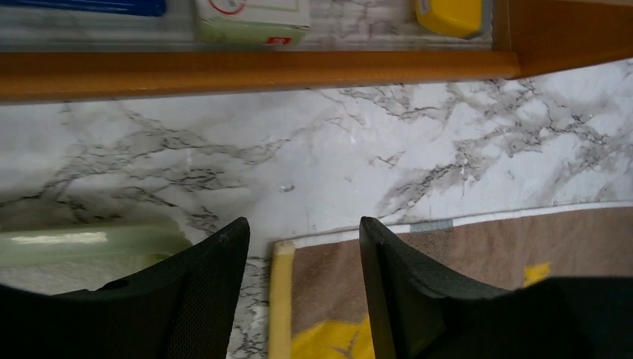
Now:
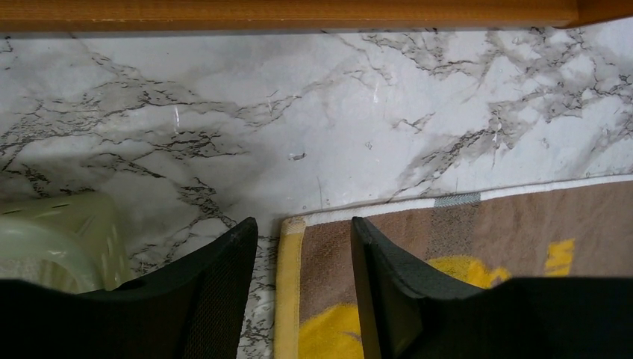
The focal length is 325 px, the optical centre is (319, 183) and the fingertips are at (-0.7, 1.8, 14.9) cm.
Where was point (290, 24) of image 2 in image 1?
[278, 84]
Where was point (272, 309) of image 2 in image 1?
[266, 323]
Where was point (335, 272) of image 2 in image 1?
[321, 290]
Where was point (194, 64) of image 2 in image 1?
[203, 117]
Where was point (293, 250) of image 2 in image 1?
[284, 269]
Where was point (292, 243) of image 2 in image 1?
[283, 263]
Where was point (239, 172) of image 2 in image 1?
[238, 202]
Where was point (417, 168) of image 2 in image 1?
[393, 198]
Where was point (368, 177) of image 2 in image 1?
[349, 206]
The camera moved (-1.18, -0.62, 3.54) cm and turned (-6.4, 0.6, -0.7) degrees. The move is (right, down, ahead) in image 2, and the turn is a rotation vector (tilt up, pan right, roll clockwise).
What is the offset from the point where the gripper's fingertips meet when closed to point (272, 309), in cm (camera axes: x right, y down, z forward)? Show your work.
Match in image 1: (266, 323)
Lens distortion: small
With the camera's turn undone = (266, 323) rotated by (6.4, -0.6, 0.7) degrees = (263, 281)
Parallax in y = 281 - 309 = -28 px
Pixels from centre = 281 - 183 = 98 px
Depth = (focal length * move down - pixels from centre * move ahead) / parallax = (325 * (-0.62) - 98 * 3.54) / (-28) = (-201.5 - 346.92) / (-28) = -548.42 / (-28) = 19.6 cm
Right of the camera = (x - centre x) * depth / focal length = (272 - 319) * 19.6 / 325 = -2.8 cm
Down from the camera = (y - centre y) * depth / focal length = (309 - 183) * 19.6 / 325 = 7.6 cm
From the fingertips = (right, down, depth) - fingertips = (-2.8, 7.6, 19.6) - (-0.7, 1.8, 14.9) = (-2.1, 5.8, 4.7) cm
Between the fingers? no
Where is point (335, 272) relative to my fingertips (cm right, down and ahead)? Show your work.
Match in image 1: (321, 290)
Lens distortion: small
With the camera's turn undone = (321, 290) rotated by (6.4, -0.6, 0.7) degrees = (317, 251)
Parallax in y = 251 - 272 = -21 px
Pixels from centre = 251 - 183 = 68 px
Depth = (focal length * move down - pixels from centre * move ahead) / parallax = (325 * (-0.62) - 68 * 3.54) / (-21) = (-201.5 - 240.72) / (-21) = -442.22 / (-21) = 21.1 cm
Right of the camera = (x - centre x) * depth / focal length = (335 - 319) * 21.1 / 325 = 1.0 cm
Down from the camera = (y - centre y) * depth / focal length = (272 - 183) * 21.1 / 325 = 5.8 cm
From the fingertips = (right, down, depth) - fingertips = (1.0, 5.8, 21.1) - (-0.7, 1.8, 14.9) = (1.7, 4.0, 6.2) cm
Between the fingers? no
